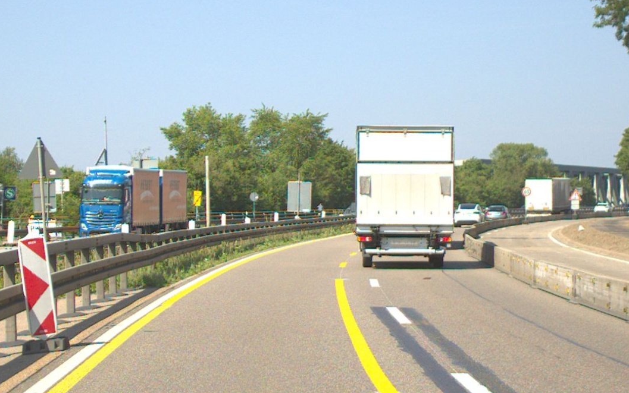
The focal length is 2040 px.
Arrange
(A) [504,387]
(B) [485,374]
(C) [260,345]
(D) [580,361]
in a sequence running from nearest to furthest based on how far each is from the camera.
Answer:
1. (A) [504,387]
2. (B) [485,374]
3. (D) [580,361]
4. (C) [260,345]

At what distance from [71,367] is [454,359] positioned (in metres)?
3.85

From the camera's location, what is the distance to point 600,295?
31055 mm

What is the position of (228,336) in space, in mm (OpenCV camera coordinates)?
(-958, 1563, 22821)

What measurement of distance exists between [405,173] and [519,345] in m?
26.1

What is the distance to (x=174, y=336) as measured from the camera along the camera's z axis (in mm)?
22725

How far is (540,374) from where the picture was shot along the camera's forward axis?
18.2 m

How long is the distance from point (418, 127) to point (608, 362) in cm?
2806

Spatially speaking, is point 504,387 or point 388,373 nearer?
point 504,387

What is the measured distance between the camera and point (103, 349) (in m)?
20.9

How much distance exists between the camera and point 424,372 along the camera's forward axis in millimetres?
18237

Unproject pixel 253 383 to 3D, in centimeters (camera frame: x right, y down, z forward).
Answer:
(-51, 157, 1716)

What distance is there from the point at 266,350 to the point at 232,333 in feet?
7.86

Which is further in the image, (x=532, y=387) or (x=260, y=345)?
(x=260, y=345)

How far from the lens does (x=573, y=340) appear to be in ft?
73.5

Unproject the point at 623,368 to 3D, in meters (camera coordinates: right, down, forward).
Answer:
(2.84, 1.57, 18.81)

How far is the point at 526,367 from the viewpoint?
18882 millimetres

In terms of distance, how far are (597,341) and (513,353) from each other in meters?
2.16

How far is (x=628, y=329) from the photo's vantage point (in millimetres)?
24573

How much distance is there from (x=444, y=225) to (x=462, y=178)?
1177mm

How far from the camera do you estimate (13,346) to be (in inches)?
880

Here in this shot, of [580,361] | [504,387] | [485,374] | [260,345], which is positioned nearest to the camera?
[504,387]

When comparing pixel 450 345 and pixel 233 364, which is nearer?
pixel 233 364
